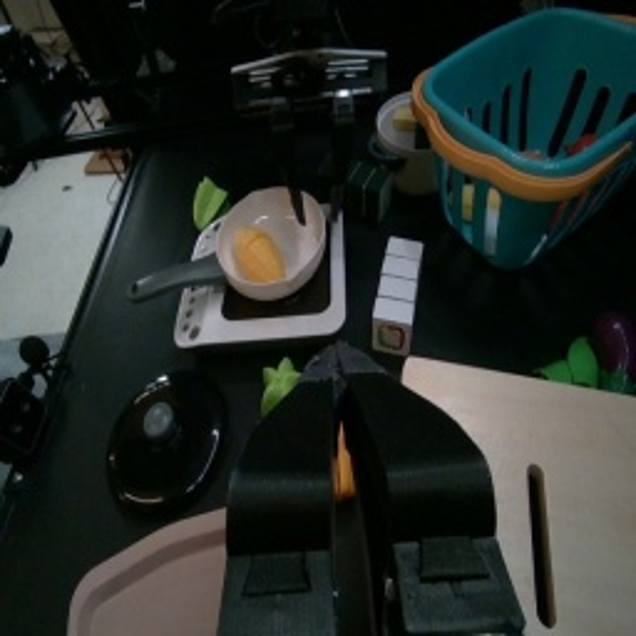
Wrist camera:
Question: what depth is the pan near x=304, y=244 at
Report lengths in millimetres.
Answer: 411

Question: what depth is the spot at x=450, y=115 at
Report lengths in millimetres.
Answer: 349

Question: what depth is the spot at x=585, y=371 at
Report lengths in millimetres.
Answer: 331

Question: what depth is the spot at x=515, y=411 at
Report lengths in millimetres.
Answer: 218

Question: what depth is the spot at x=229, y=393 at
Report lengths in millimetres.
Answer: 371

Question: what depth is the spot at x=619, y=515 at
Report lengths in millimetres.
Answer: 186

